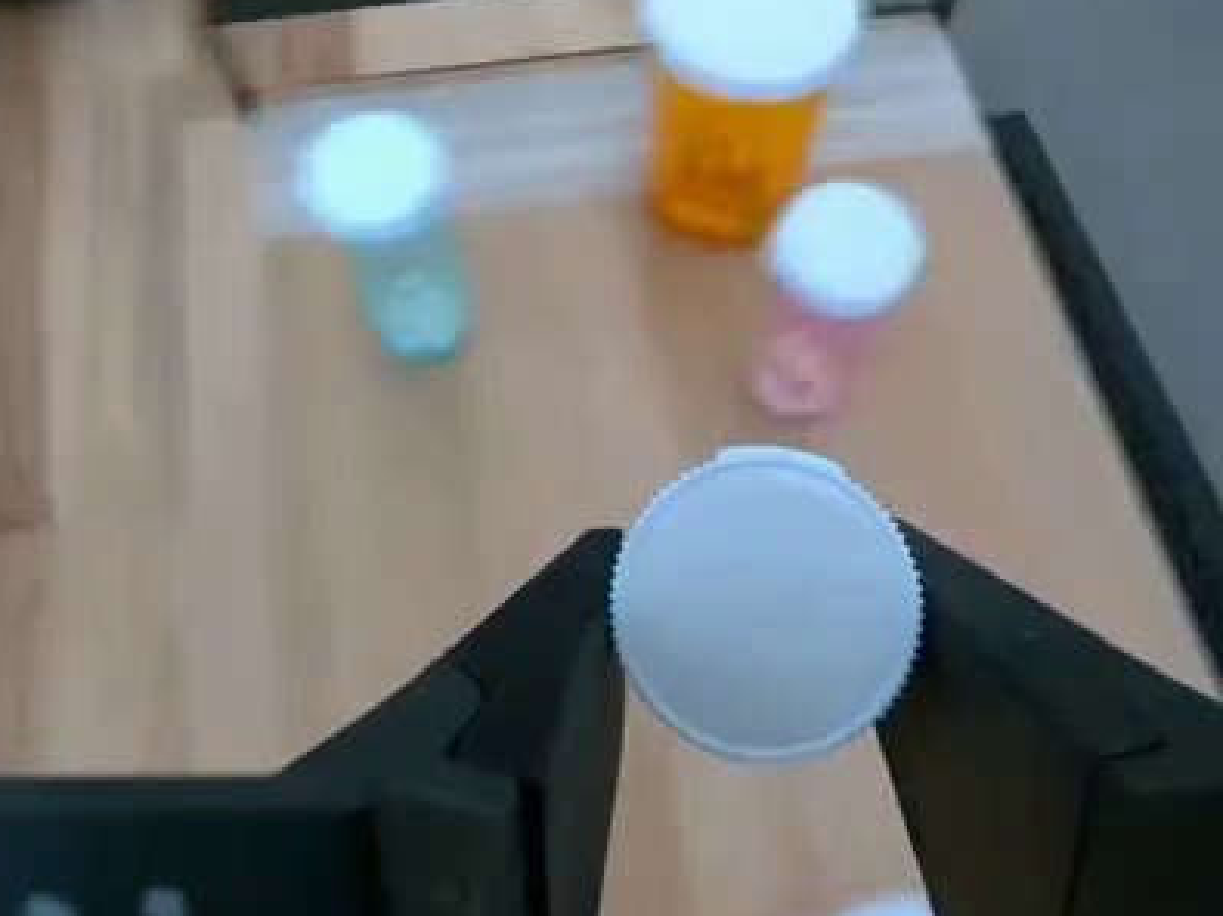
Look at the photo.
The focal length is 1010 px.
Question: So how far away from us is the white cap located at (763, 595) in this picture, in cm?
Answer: 8.5

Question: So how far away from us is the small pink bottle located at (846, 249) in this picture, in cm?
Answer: 18.1

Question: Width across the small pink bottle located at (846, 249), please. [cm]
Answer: 2.4

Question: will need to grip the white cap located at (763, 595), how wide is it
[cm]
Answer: 2.6

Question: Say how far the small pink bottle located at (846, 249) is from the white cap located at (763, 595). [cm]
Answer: 10.9

